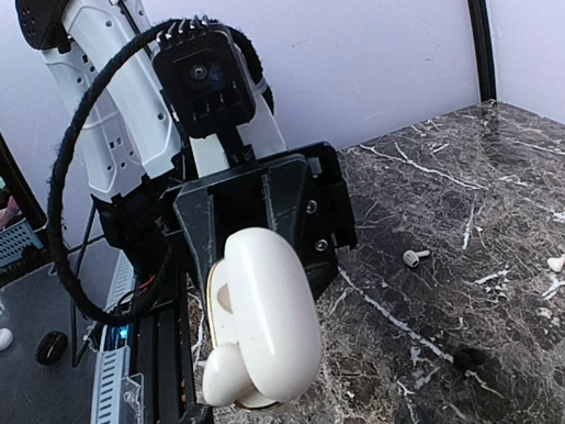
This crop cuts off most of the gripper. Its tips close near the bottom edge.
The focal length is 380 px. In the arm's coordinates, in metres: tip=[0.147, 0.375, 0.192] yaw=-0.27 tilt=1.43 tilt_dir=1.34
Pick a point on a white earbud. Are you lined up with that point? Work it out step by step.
White earbud: at (413, 258)
Spot straight below the gripper: (304, 422)
Error right in the image ≈ 0.076 m
Error up in the image ≈ 0.264 m
Image right, in the arm's axes = (cos(yaw), sin(yaw)) = (cos(-0.27), sin(-0.27)) = (0.964, -0.267)
Image up, in the arm's axes = (-sin(yaw), cos(yaw)) = (0.267, 0.964)
Move = error right * image right + error up * image up = 0.076 * (0.964, -0.267) + 0.264 * (0.267, 0.964) = (0.144, 0.234) m
New position = tip + move = (0.147, 0.375) + (0.144, 0.234) = (0.291, 0.609) m
Length of the move = sqrt(0.144^2 + 0.234^2) = 0.275 m
Lined up (within 0.02 m)? 0.275 >= 0.02, so no
